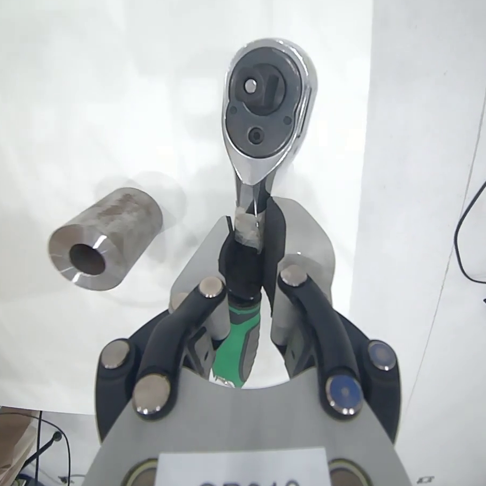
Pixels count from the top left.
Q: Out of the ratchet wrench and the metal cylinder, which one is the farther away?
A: metal cylinder
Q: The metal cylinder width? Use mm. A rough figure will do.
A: 36
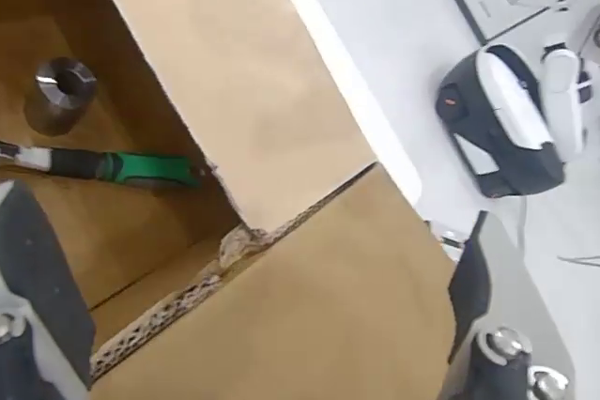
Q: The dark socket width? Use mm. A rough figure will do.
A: 37
